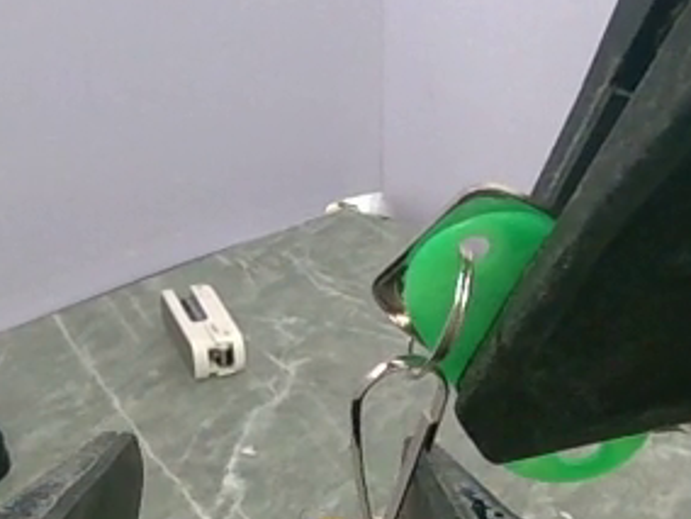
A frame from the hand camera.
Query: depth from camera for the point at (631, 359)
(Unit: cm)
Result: 10.8 centimetres
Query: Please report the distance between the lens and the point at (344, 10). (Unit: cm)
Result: 89.7 centimetres
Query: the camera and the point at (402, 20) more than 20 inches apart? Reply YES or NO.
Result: YES
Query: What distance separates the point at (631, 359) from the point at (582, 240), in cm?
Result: 1.6 centimetres
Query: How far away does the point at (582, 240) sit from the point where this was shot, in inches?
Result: 4.0 inches
